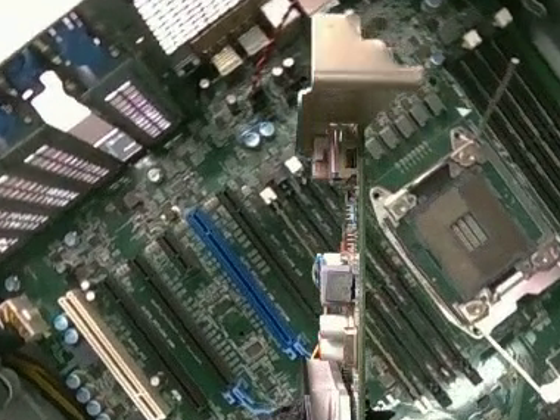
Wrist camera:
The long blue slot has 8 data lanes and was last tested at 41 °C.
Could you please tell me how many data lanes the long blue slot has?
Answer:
8 data lanes
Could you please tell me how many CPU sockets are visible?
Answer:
One CPU socket.
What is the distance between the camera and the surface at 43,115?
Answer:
Depth: 22.1 cm.
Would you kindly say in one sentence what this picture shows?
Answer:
It shows a close view of a computer's circuit board, with a card seen edge-on in front of it.
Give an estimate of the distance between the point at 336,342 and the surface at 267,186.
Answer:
17.6 cm
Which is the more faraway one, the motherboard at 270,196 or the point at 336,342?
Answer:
The motherboard is farther.
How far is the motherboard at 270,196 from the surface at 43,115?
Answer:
It comes to 11.9 cm.
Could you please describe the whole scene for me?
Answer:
A green computer motherboard fills most of the view, with rows of expansion slots, small components and a CPU socket in a metal frame on the right. A circuit card with a metal bracket is seen edge-on in front of the board. Perforated metal panels of what looks like a computer case run along the upper left.
